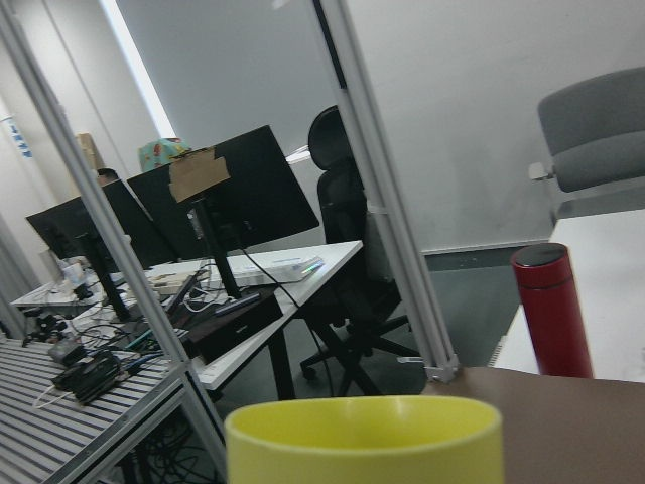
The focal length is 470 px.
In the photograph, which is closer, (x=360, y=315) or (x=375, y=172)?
(x=375, y=172)

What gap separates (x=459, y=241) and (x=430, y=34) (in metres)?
1.092

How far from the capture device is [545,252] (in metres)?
0.550

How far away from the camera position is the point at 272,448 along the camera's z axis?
11.0 centimetres

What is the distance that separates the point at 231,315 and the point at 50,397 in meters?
0.451

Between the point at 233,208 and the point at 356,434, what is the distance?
118.9 centimetres

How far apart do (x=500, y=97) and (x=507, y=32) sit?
279 mm

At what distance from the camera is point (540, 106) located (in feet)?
6.434

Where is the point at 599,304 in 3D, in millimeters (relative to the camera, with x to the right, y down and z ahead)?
(463, 101, 781)

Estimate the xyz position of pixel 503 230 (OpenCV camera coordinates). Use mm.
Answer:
(955, -71, 2472)

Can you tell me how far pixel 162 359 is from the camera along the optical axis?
104.0cm

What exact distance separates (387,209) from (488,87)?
197.0 cm

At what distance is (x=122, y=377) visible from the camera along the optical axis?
1021 mm

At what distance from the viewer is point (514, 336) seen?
711 millimetres

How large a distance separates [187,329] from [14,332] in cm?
99.6

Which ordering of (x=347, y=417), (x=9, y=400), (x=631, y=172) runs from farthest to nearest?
(x=631, y=172) > (x=9, y=400) > (x=347, y=417)

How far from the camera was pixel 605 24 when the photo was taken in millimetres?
1879

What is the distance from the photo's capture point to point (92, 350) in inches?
50.47

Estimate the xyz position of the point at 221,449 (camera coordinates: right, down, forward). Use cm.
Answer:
(-22.7, 45.9, 104.5)

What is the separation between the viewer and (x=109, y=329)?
1539mm

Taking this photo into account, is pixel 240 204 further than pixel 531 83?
No

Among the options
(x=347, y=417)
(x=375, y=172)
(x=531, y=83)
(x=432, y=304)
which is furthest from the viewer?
(x=531, y=83)

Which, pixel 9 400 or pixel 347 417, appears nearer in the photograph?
pixel 347 417
